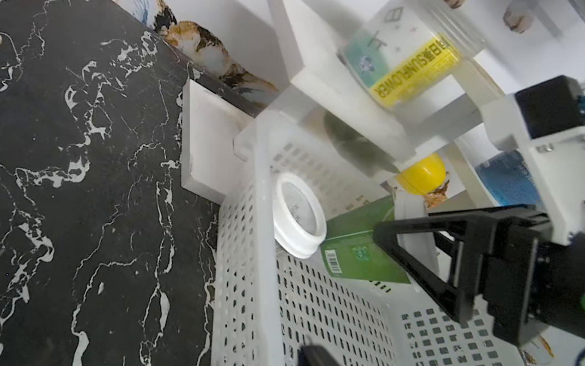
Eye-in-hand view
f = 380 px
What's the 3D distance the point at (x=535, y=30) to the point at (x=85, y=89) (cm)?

Estimated: 57.2 cm.

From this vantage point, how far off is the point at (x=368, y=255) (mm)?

It's about 373 mm away.

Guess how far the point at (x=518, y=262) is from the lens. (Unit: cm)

Somewhere near 28.5 cm.

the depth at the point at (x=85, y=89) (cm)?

About 32.3 cm.

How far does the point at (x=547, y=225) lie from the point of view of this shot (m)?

Approximately 0.297 m.

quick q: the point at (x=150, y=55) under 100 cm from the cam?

Yes.

